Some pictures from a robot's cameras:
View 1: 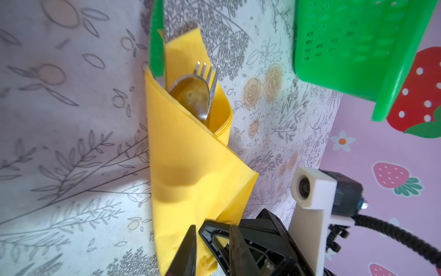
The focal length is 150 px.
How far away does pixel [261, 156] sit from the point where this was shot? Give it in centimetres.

about 21.6 cm

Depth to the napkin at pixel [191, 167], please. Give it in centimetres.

about 10.2 cm

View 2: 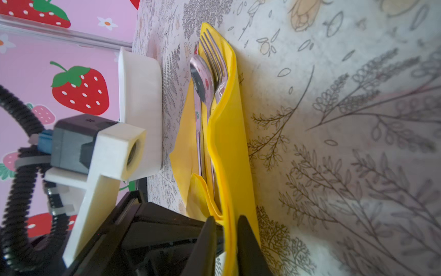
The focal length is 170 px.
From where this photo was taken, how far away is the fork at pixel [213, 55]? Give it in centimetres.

about 15.1 cm

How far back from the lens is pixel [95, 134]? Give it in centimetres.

about 11.0 cm

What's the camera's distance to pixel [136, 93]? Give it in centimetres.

about 29.7 cm

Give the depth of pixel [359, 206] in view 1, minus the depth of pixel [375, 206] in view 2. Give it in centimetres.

6.4 cm

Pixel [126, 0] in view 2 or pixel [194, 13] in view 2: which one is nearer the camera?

pixel [194, 13] in view 2

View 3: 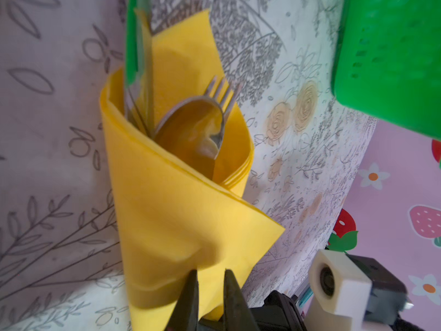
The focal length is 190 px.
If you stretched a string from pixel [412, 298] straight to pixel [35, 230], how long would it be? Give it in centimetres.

about 71.5 cm

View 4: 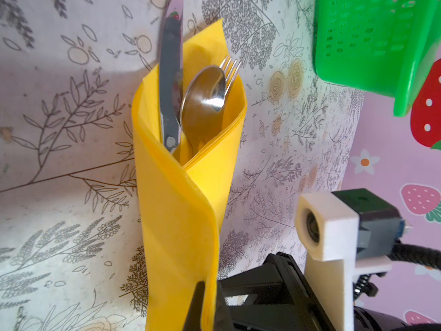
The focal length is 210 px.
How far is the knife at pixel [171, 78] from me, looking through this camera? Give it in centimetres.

about 12.4 cm

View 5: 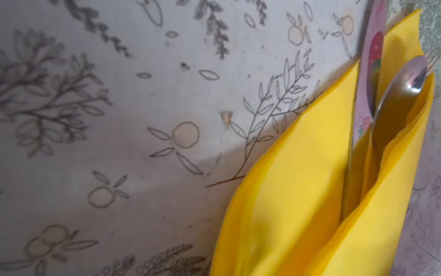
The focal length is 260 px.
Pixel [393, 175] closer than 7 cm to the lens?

no

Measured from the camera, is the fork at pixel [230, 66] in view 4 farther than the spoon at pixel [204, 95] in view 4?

yes

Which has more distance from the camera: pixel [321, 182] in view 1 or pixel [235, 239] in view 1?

pixel [321, 182] in view 1

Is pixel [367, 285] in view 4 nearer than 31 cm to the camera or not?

yes

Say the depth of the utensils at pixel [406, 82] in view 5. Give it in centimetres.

about 12.4 cm

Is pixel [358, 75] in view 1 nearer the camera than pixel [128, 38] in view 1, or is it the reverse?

pixel [128, 38] in view 1

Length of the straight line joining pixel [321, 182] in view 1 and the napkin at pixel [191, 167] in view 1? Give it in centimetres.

about 10.9 cm

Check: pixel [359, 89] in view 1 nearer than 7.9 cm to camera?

no

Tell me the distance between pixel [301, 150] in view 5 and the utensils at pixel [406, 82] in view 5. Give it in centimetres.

about 7.6 cm

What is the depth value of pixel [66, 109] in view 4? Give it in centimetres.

about 9.4 cm

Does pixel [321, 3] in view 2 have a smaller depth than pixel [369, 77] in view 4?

yes

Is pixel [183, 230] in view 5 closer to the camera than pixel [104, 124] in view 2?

yes

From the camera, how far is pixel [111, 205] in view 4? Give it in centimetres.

about 12.0 cm

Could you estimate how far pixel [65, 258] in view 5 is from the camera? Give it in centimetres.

about 7.3 cm

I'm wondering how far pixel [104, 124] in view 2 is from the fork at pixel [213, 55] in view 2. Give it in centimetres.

about 10.0 cm

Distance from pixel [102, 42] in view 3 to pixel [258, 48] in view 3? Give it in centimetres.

about 7.7 cm

